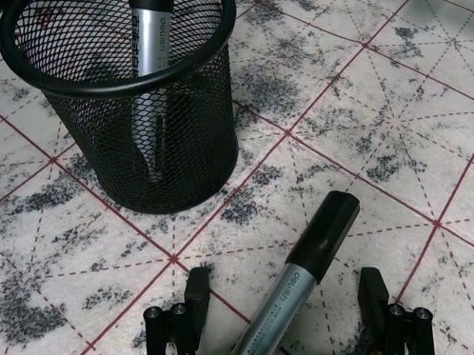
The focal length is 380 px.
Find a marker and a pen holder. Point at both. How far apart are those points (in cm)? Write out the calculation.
Marker: pixel (293, 289), depth ~ 16.9 cm
Pen holder: pixel (185, 151), depth ~ 17.1 cm
Difference in the image plane ~ 8.0 cm
Depth difference = 17.1 - 16.9 = 0.2 cm
Distance = sqrt(difference in the image plane**2 + depth difference**2) = sqrt(8.0**2 + 0.2**2) = 8.0 cm
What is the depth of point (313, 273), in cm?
17.3
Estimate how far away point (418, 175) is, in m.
0.219
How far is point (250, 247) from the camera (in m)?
0.194
